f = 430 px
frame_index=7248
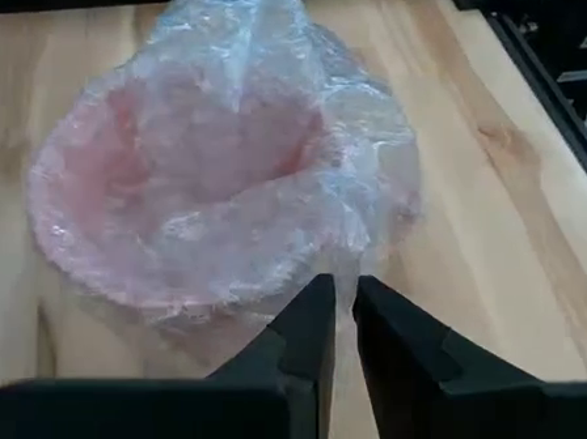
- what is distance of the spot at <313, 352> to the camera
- Roughly 6.5 cm.
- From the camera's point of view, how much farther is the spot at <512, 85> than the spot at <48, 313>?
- Roughly 8.6 cm.
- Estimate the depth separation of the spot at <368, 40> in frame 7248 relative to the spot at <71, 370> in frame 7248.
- Roughly 11.4 cm.
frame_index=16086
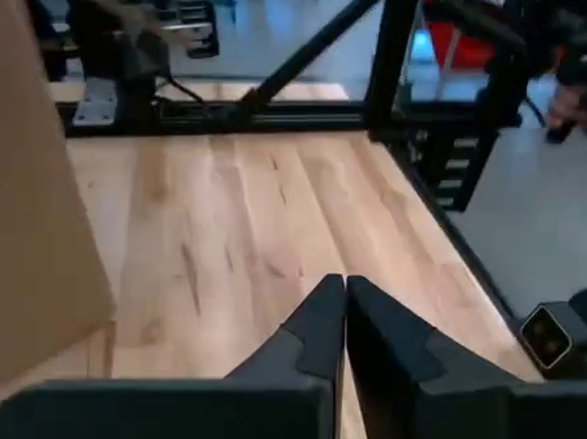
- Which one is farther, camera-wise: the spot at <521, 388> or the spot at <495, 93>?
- The spot at <495, 93>.
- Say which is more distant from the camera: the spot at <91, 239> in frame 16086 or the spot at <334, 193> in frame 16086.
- The spot at <334, 193> in frame 16086.
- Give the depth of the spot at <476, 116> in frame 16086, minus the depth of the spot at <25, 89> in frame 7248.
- 56.9 cm.
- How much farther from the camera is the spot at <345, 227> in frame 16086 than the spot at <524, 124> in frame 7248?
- 24.0 cm.
